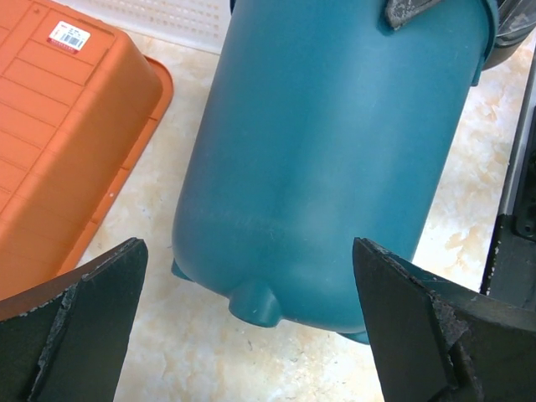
Taking the perforated basket at [188, 23] as reference, the orange bin at [28, 94] appears on the left side in the photo.
The way the smooth teal container at [339, 91] must go, vertically in the frame, to land at the perforated basket at [188, 23] is up.
Since the perforated basket at [188, 23] won't move, the smooth teal container at [339, 91] must go to the left in the image to meet it.
the perforated basket at [188, 23] is the destination; in depth from the camera, the smooth teal container at [339, 91] goes farther
Along the image's vertical axis, the orange bin at [28, 94] is displaced from the perforated basket at [188, 23] in this direction: down.
Along the camera's depth axis, the smooth teal container at [339, 91] relative to the orange bin at [28, 94] is closer.
